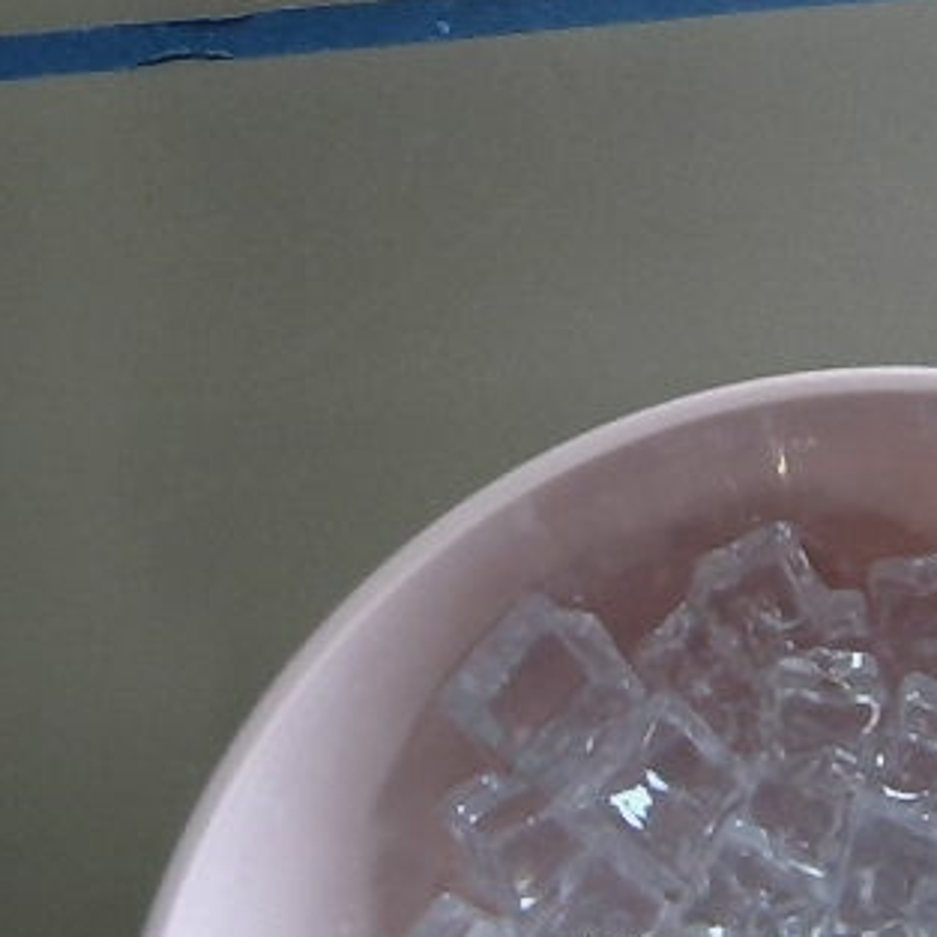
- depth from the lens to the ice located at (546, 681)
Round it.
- 24 centimetres
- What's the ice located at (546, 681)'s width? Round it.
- 3 centimetres
